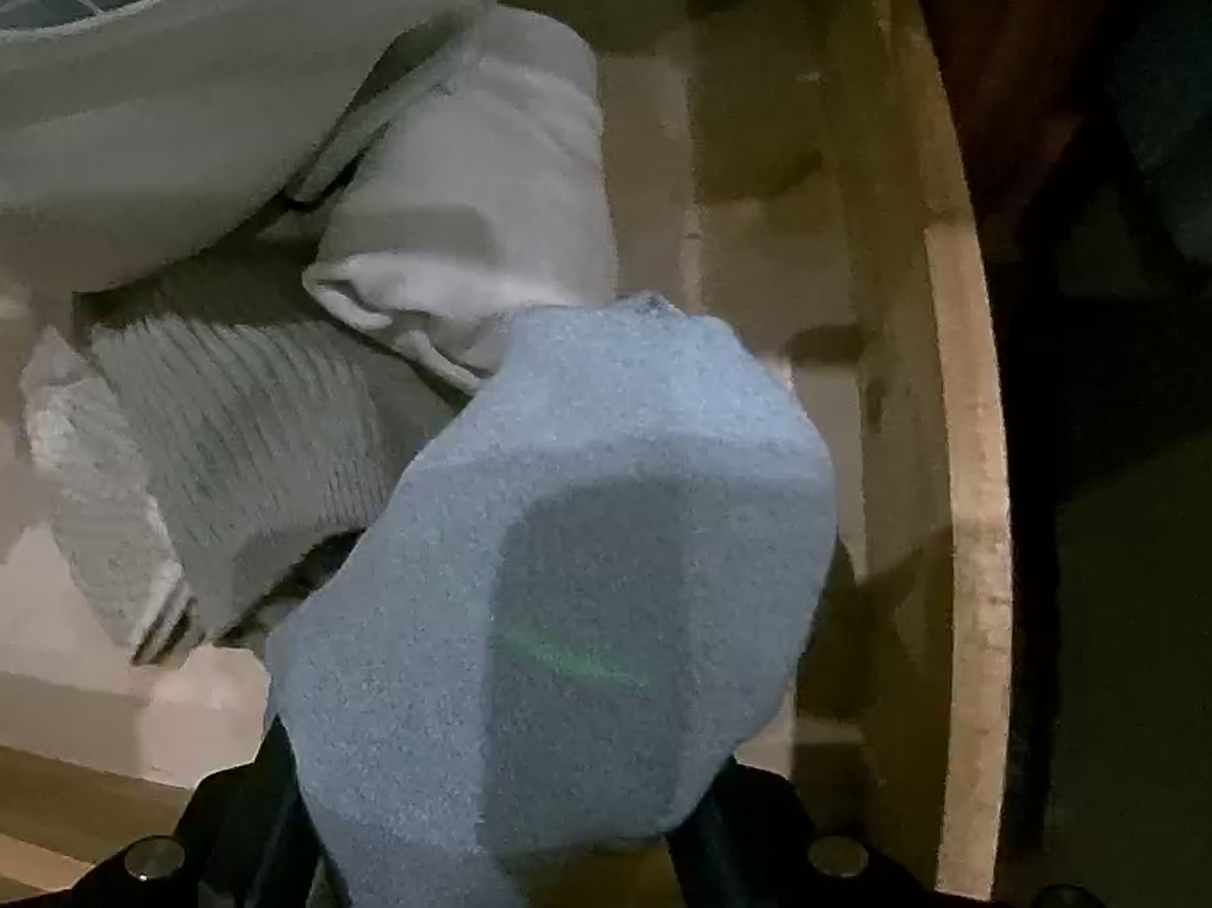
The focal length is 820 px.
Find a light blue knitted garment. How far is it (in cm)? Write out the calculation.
Position in the image: (568, 618)
Edge pixels: (366, 535), (702, 793)
Size in pixels = √((702 − 366)² + (793 − 535)²) = 424 px
True size ≈ 5.0 cm
Distance from the camera = focal length × true size / size in pixels = 820 × 5.0 / 424 = 9.7 cm
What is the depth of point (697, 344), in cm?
9.9
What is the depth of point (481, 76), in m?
0.16
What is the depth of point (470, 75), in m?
0.16
